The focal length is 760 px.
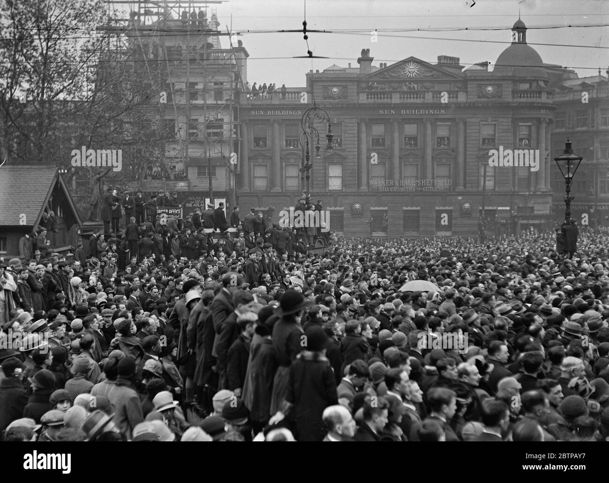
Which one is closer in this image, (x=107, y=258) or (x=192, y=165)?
(x=107, y=258)

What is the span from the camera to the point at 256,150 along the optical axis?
67.8m

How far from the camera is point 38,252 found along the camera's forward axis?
22.6m

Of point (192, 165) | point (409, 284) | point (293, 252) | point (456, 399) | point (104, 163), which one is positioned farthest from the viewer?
point (192, 165)

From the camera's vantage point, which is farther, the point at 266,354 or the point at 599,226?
the point at 599,226

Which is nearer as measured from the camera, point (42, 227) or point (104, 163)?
point (42, 227)

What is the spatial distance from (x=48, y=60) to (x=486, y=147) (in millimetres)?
44752

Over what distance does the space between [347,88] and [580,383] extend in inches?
2373

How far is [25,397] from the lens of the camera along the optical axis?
8.69m

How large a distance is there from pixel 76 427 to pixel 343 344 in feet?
11.5

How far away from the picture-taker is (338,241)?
49844 mm

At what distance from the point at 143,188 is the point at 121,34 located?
1106 cm

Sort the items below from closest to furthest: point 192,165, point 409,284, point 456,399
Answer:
point 456,399 → point 409,284 → point 192,165

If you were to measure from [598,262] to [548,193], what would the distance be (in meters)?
46.7

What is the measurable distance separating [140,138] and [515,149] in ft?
124

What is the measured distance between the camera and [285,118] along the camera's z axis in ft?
220

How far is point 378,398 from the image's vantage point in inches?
276

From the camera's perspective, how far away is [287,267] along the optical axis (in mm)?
24719

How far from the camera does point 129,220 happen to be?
99.1 ft

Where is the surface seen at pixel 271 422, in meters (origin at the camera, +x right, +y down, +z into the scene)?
(-0.32, 1.77, 7.44)

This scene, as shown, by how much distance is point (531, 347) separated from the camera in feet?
30.6

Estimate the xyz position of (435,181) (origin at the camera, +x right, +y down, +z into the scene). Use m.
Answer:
(11.99, -5.45, 69.44)

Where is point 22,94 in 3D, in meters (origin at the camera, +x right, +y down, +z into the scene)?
(-13.02, -6.78, 35.12)
